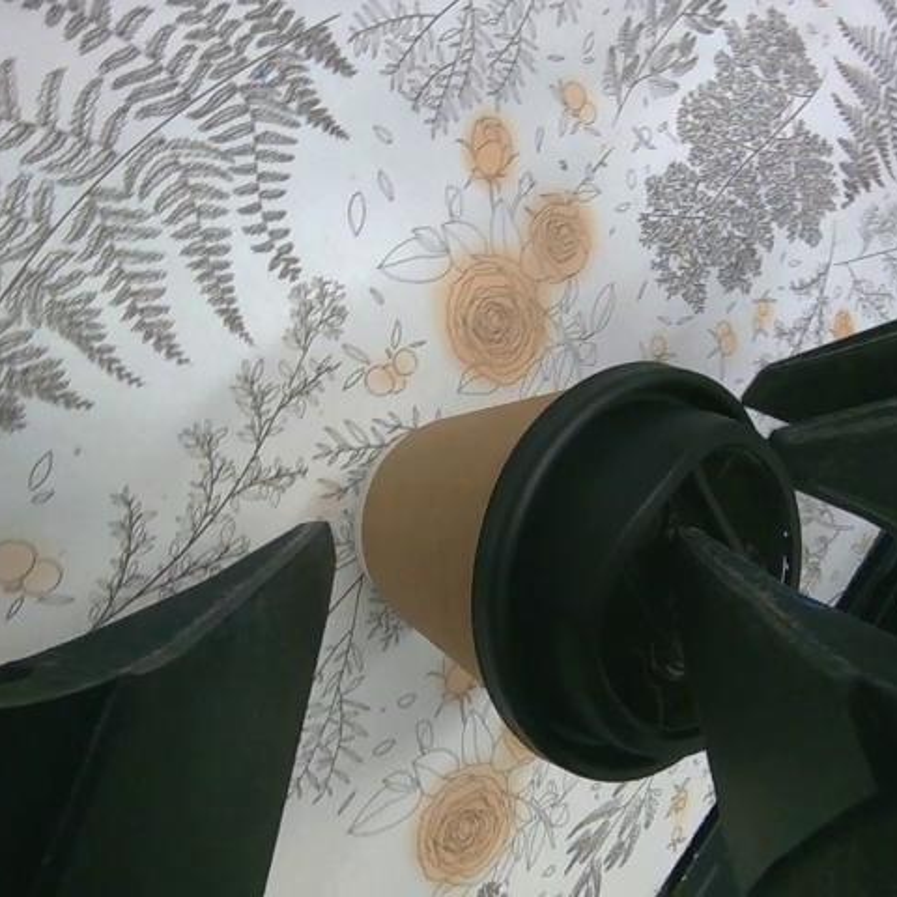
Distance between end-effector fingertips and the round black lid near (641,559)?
30 millimeters

